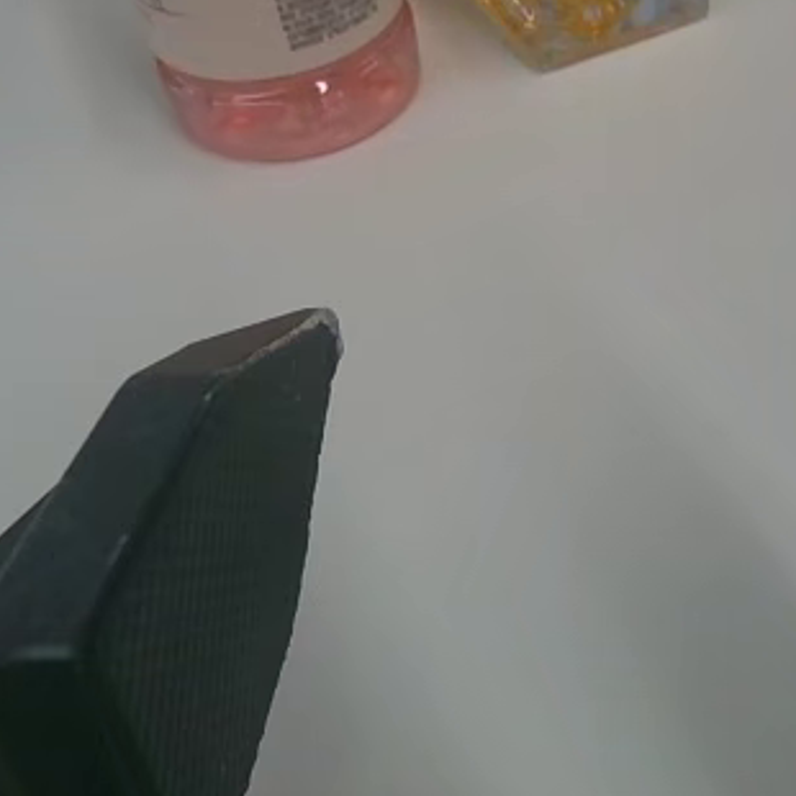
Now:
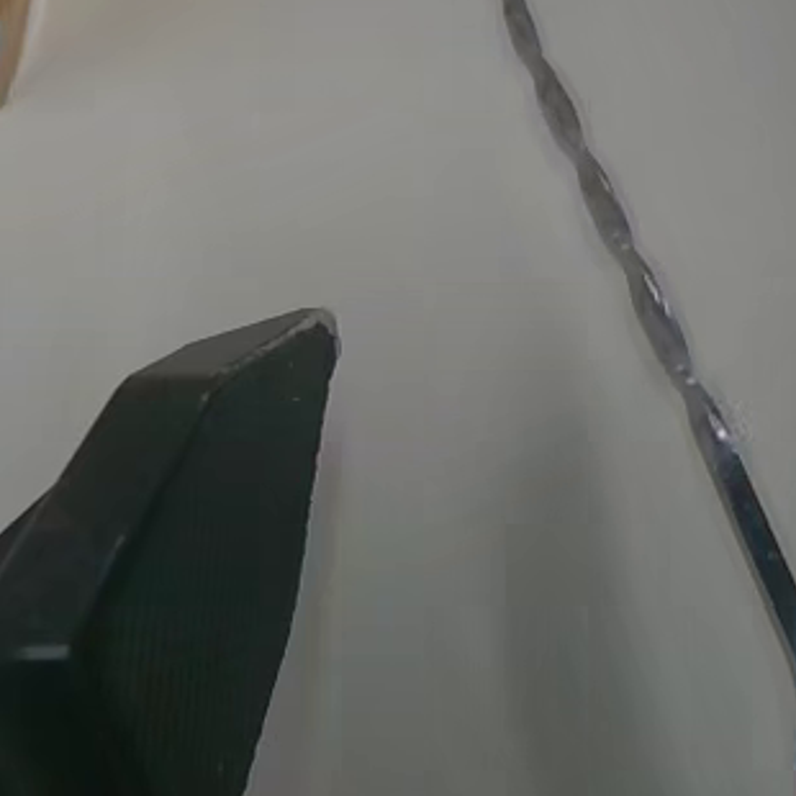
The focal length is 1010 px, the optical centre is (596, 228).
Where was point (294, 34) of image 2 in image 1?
out of view
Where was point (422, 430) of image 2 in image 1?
out of view
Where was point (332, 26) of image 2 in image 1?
out of view
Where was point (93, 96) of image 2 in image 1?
out of view
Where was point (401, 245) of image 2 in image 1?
out of view
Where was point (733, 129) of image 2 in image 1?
out of view
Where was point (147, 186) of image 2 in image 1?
out of view
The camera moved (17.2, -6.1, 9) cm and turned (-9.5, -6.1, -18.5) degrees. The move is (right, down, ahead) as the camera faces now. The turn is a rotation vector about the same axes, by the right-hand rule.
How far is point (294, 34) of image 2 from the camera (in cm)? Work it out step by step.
Match in image 1: out of view, so can't triangulate
Depth by eye ≈ 16.9 cm
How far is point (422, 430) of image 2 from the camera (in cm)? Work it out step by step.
Match in image 1: out of view, so can't triangulate
Depth by eye ≈ 12.7 cm
